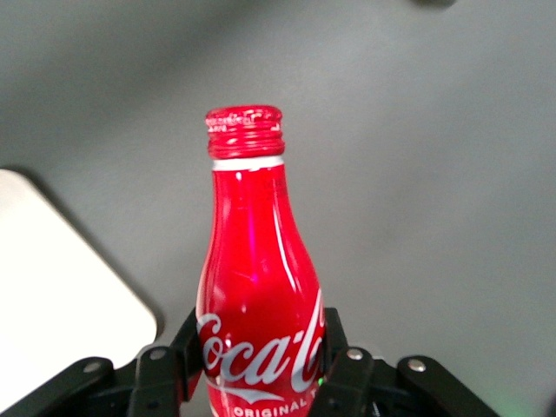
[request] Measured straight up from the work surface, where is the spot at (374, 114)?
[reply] Its height is 0.0 cm.
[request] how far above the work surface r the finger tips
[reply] The drop is 25.6 cm.
